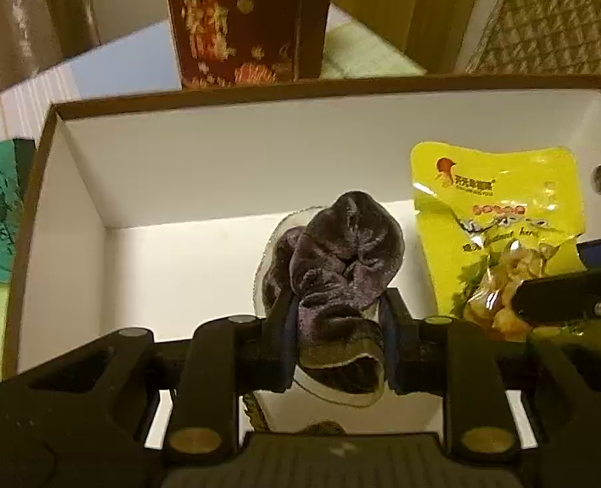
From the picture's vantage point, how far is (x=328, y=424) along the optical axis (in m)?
0.265

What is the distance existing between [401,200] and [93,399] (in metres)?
0.292

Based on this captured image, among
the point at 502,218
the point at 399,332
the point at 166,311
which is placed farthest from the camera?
the point at 166,311

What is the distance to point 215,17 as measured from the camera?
308 millimetres

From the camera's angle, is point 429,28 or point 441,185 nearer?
point 441,185

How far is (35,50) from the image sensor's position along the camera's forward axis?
113.9 centimetres

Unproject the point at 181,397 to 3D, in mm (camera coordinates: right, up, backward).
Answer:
(-19, -24, -75)

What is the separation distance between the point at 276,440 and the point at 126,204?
260 mm

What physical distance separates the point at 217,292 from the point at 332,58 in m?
0.247

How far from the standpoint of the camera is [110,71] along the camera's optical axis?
0.420 meters

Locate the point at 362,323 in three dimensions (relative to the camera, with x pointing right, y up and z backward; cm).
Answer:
(1.5, -2.0, -12.5)

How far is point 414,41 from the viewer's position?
79.9 centimetres

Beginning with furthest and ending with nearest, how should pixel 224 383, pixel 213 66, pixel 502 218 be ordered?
1. pixel 213 66
2. pixel 502 218
3. pixel 224 383

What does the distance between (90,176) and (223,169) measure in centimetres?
8.0

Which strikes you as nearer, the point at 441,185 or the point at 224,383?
the point at 224,383

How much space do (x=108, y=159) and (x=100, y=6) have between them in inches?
41.77

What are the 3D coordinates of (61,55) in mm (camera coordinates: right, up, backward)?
(-678, 497, -1206)

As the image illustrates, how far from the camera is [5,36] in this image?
1.047m

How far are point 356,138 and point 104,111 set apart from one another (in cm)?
14.2

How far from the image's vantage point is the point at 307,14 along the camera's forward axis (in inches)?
12.31

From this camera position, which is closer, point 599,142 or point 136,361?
point 136,361

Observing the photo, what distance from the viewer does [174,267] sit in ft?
1.059

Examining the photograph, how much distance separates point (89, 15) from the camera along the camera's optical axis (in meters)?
1.180
